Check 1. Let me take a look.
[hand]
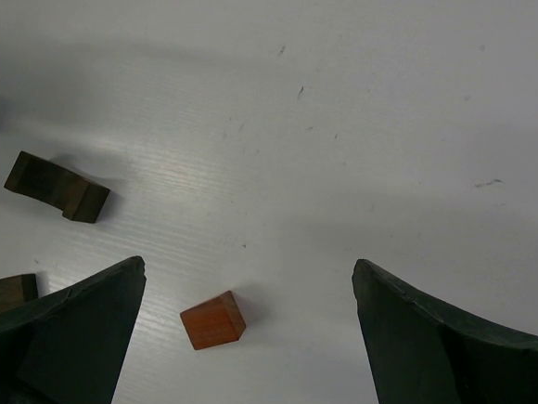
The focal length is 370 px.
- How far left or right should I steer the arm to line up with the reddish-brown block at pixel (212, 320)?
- 26 millimeters to the left
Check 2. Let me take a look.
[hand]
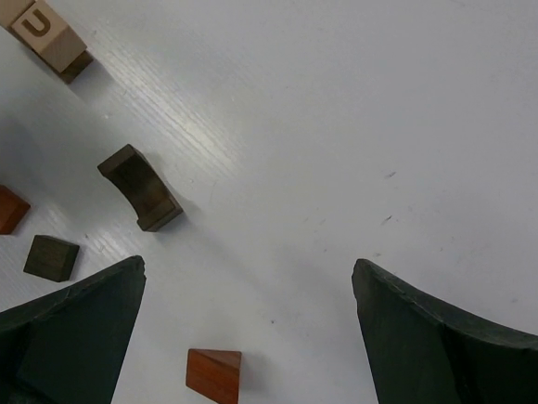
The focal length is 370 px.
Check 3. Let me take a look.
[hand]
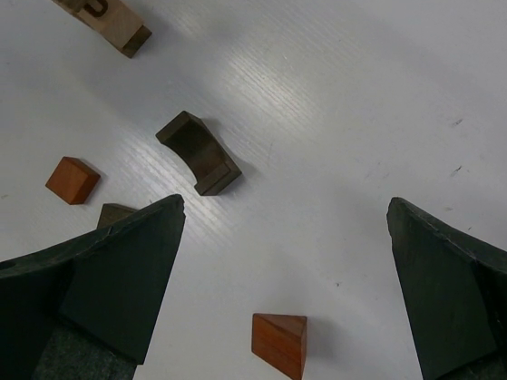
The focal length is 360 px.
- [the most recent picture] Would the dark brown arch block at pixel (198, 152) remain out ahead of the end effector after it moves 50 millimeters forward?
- yes
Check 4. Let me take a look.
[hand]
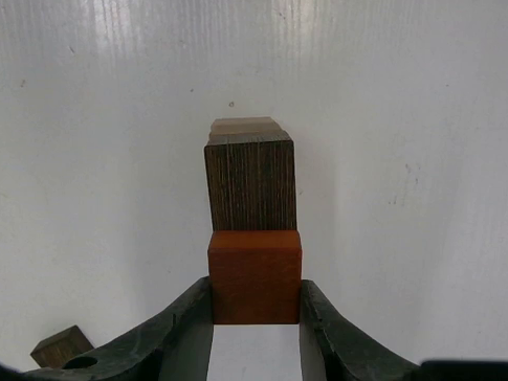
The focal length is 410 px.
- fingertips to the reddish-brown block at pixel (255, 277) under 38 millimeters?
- yes
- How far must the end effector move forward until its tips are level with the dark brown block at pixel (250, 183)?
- approximately 20 millimeters
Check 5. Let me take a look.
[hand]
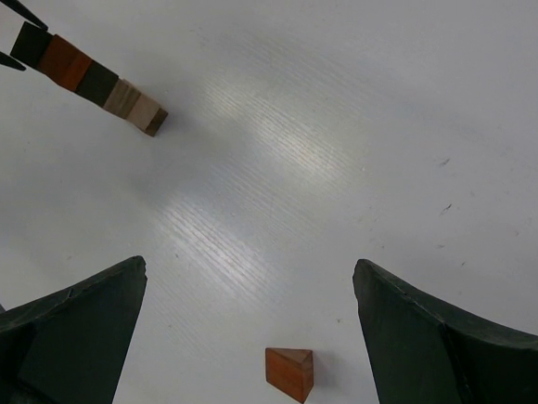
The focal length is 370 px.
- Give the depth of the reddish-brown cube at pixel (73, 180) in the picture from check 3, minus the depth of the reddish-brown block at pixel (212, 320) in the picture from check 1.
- 49 millimeters
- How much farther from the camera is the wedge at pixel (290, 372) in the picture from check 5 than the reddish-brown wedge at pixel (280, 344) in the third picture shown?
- 40 millimeters
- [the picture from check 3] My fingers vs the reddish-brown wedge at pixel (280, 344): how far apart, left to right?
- 6 millimeters to the left
